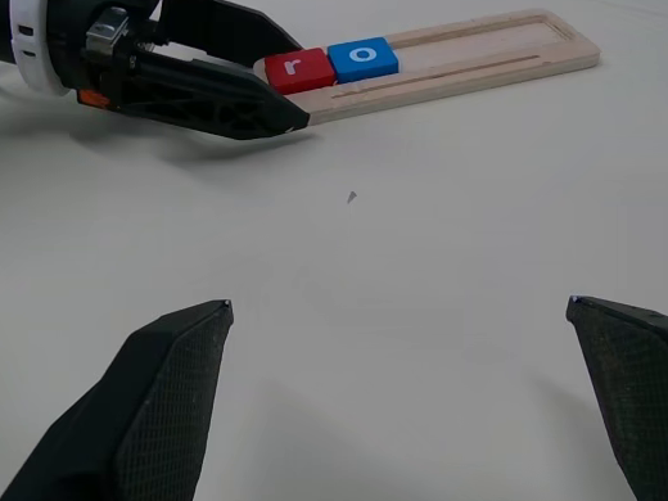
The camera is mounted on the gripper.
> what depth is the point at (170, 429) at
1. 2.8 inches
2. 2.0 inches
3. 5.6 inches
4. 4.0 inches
1.
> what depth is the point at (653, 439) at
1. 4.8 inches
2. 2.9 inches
2.
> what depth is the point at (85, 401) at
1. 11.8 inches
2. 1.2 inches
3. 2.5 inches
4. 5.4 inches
3.
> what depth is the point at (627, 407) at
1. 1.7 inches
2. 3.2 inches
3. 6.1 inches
2.
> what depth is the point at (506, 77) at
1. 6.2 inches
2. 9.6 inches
2.
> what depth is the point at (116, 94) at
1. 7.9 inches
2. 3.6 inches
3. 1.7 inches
1.
